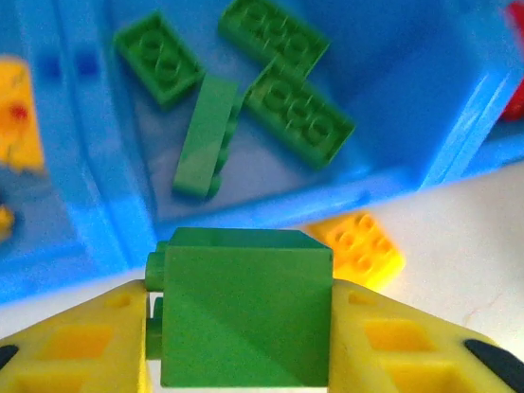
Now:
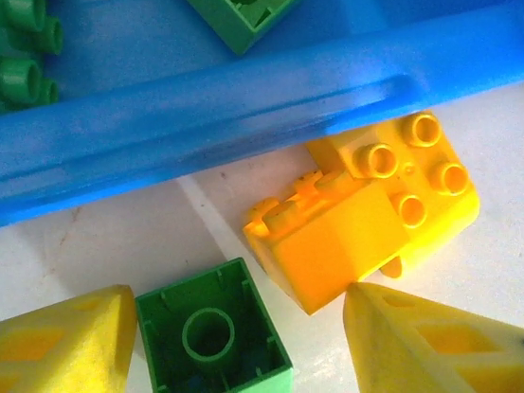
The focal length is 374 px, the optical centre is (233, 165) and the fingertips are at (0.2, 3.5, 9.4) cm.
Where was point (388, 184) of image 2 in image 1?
[352, 251]
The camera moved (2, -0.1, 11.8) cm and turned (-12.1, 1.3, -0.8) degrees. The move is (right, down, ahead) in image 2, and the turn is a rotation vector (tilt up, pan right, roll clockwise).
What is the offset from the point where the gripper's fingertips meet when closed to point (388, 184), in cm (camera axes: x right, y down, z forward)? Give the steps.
In image 1: (352, 251)
Lens distortion: small
With the camera's turn undone = (352, 251) rotated by (12.1, -1.3, 0.8) degrees = (339, 172)
Disparity in x = 339 - 388 = -49 px
Pixels from centre = 339 - 233 = 106 px
Depth = (focal length * move right - pixels from centre * move ahead) / disparity = (374 * 2 - 106 * 11.8) / (-49) = (748 - 1250.8) / (-49) = -502.8 / (-49) = 10.3 cm
Right of the camera = (x - centre x) * depth / focal length = (388 - 233) * 10.3 / 374 = 4.3 cm
Down from the camera = (y - centre y) * depth / focal length = (184 - 165) * 10.3 / 374 = 0.5 cm
Offset = (right, down, depth) - fingertips = (4.3, 0.5, 10.3) - (0.2, 3.5, 9.4) = (4.1, -3.0, 0.9) cm
Between the fingers? no
